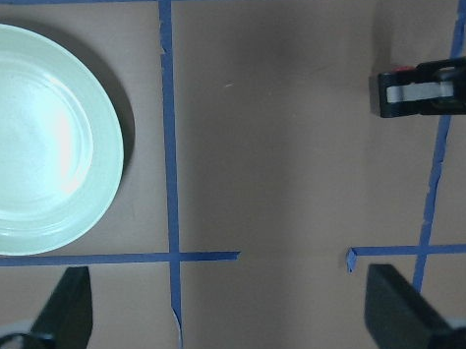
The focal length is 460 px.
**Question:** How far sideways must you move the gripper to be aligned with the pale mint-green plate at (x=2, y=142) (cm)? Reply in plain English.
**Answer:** Close to 18.2 centimetres to the left.

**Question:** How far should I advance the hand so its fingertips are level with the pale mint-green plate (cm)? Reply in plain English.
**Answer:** Around 24.0 centimetres forward.

